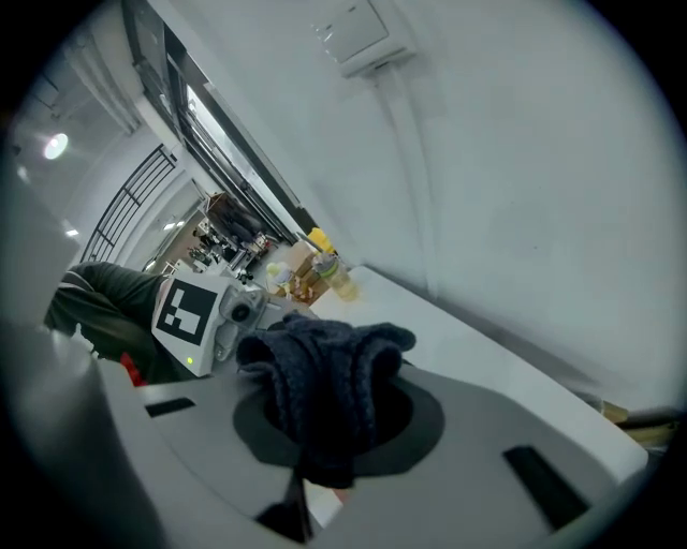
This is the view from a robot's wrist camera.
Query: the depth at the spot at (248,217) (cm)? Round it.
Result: 252 centimeters.
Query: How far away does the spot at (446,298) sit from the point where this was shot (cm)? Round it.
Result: 43 centimeters.
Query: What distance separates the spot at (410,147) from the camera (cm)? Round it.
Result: 18 centimeters.
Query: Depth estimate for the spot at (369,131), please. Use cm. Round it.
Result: 20 centimeters.
